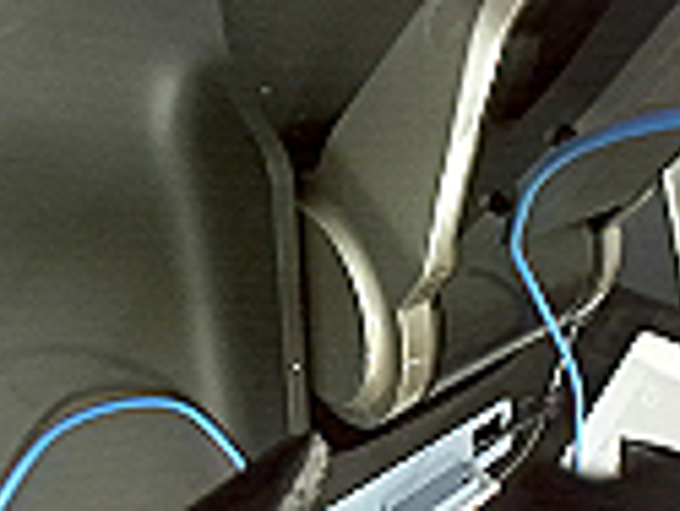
[INFO] farthest of the point at 541,318 and the point at 89,269: the point at 541,318
[INFO] the point at 165,459 camera range: 24.2 cm
[INFO] est. distance the point at 165,459 to the point at 486,328: 16.8 cm
[INFO] nearest to cam (the point at 470,214|the point at 612,203): the point at 470,214
[INFO] the point at 486,328 or the point at 481,225 in front: the point at 481,225
[INFO] estimated 3D distance, the point at 89,269 to the point at 541,318: 21.3 cm
[INFO] estimated 3D distance, the point at 612,203 to the point at 470,214: 9.0 cm
